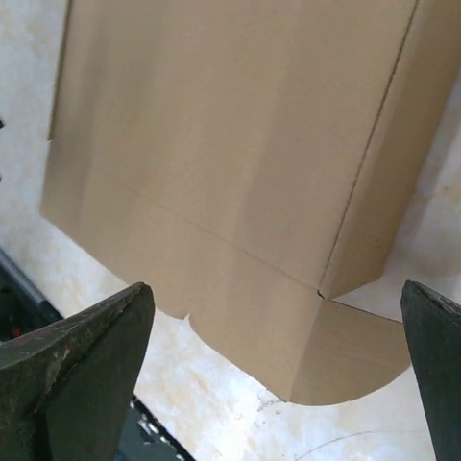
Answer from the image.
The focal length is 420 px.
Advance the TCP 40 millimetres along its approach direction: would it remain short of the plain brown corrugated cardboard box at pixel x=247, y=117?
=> yes
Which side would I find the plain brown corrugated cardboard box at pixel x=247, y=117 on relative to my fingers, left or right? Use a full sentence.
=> Relative to the end effector, the plain brown corrugated cardboard box at pixel x=247, y=117 falls on the left.
